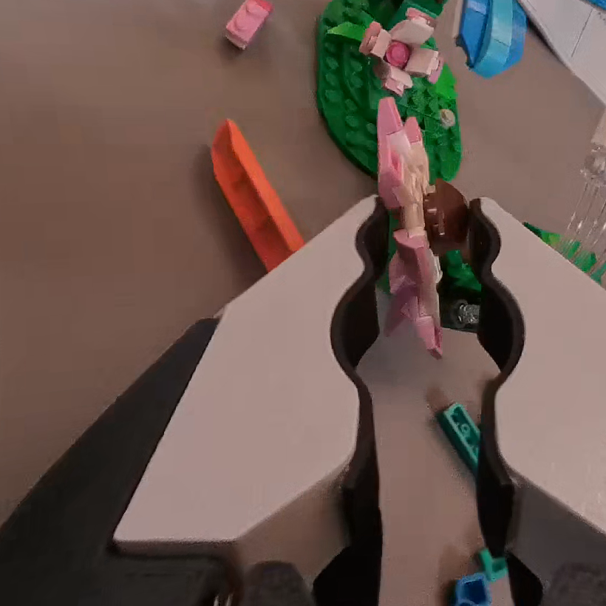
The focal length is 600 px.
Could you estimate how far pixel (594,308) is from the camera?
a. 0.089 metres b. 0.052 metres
a
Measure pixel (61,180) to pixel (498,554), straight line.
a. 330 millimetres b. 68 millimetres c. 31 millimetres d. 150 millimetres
d
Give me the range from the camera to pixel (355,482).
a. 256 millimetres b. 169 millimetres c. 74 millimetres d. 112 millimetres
c
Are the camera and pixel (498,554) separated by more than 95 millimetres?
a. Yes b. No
a
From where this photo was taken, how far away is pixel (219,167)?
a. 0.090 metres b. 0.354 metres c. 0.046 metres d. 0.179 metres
d
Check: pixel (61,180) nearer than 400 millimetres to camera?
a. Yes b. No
a
